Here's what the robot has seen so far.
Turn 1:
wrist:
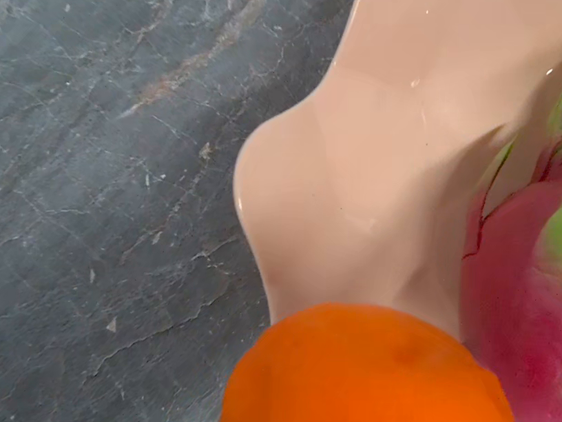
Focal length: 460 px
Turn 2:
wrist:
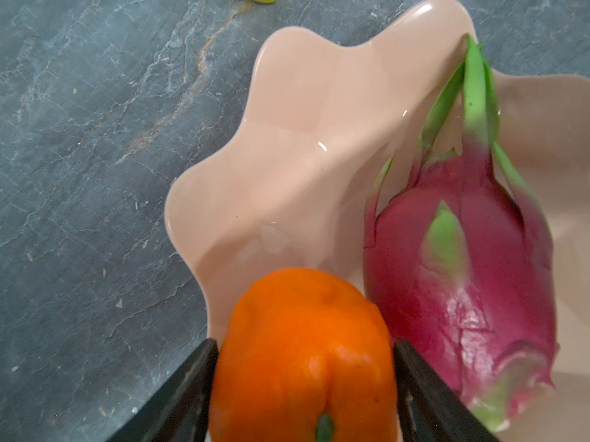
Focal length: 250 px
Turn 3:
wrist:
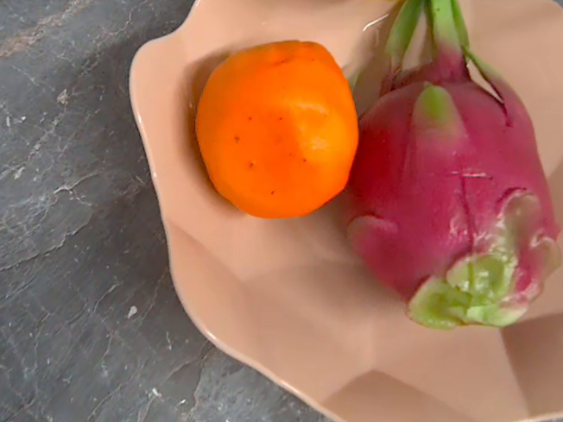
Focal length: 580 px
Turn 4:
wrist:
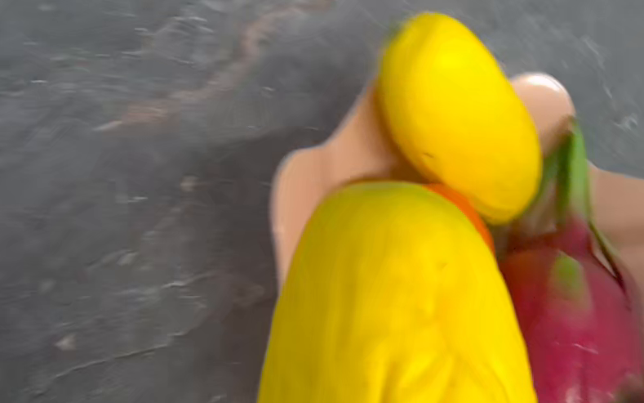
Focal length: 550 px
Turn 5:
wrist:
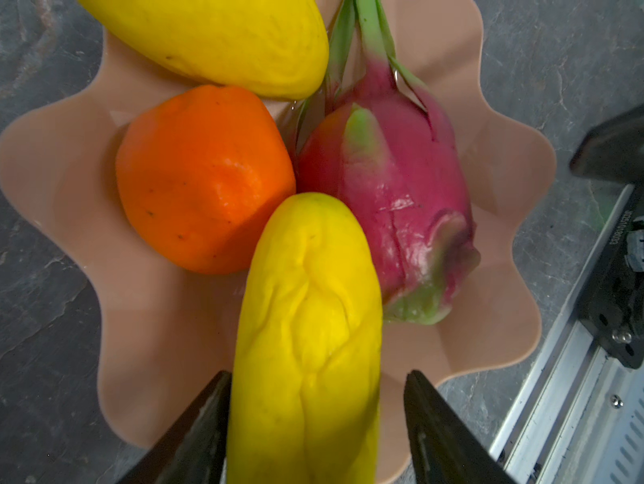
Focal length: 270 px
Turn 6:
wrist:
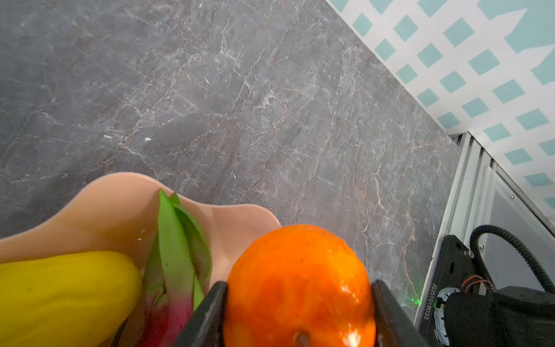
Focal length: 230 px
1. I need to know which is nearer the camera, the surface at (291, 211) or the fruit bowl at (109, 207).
the fruit bowl at (109, 207)
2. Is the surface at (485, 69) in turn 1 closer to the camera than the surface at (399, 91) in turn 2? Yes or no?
no
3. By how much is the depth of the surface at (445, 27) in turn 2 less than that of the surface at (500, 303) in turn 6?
7cm
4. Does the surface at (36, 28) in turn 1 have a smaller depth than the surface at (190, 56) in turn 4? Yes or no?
yes
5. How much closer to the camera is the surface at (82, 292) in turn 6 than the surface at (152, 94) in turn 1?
13cm
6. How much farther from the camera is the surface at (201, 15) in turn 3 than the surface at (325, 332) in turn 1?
19cm
